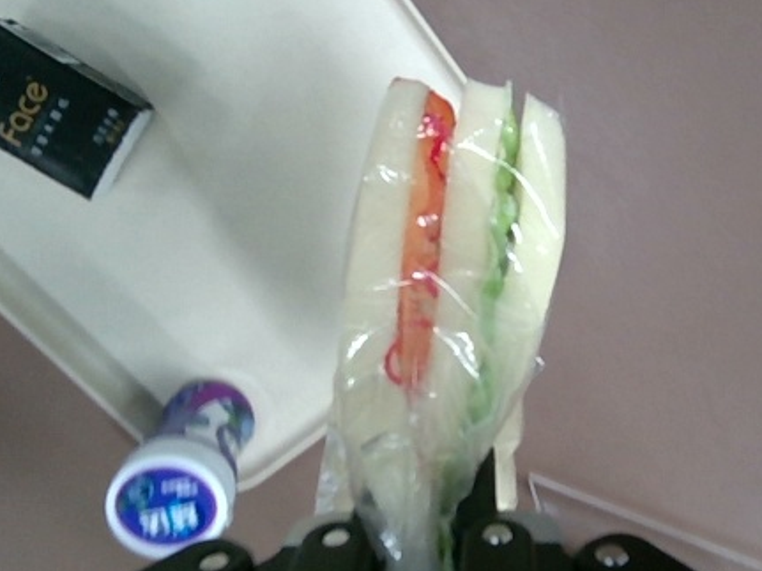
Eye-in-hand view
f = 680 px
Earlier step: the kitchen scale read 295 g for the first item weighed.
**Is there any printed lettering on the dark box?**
Yes, the dark box has lettering printed on it.

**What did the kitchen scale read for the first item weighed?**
295 g

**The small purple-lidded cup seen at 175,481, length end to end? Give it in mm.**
93 millimeters

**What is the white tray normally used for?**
Holding or carrying items

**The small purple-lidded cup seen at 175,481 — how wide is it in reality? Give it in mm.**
51 millimeters

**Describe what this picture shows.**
A black gripper holds a plastic-wrapped sandwich, with a white tray, a dark box and a small purple and white container nearby.

